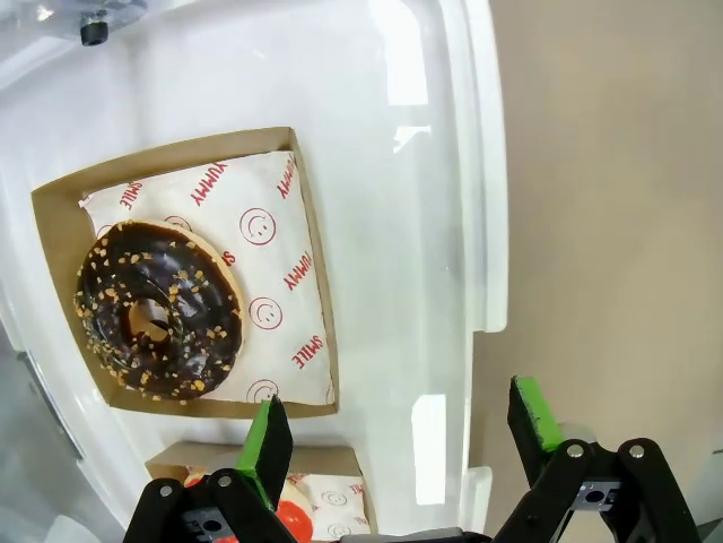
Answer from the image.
Is the surface at [485, 410] out past 9.7 centimetres from the camera? Answer yes or no.
=> Yes.
Which one is more distant from the lens: the surface at [188, 63] or the chocolate nut donut at [158, 307]?
=> The chocolate nut donut at [158, 307].
depth from camera for the surface at [550, 326]
Don't use digits.
=> Twenty-one centimetres.
Guess how far the surface at [600, 220] is from the lens. Don't use digits.
=> Eighteen centimetres.
From this vantage point, how far off is the surface at [420, 446]? Don't use digits.
=> Twenty-three centimetres.
Find how much deeper the surface at [322, 511] is than the surface at [532, 184] in this image. Don't use digits.
=> Eight centimetres.
